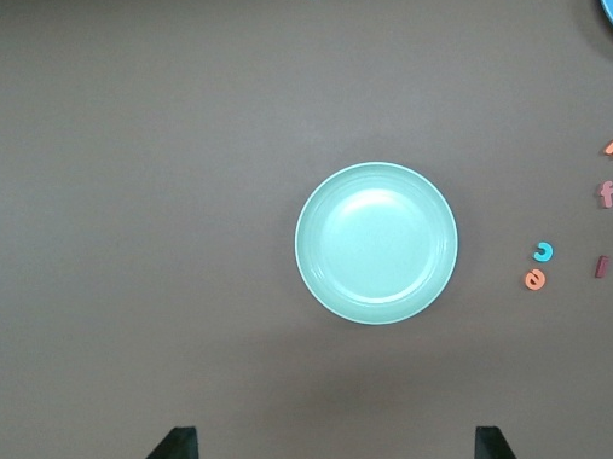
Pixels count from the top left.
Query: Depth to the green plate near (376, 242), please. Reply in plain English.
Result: From the viewpoint of this photo, the green plate near (376, 242) is 58.8 centimeters away.
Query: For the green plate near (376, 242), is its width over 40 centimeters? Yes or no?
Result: no
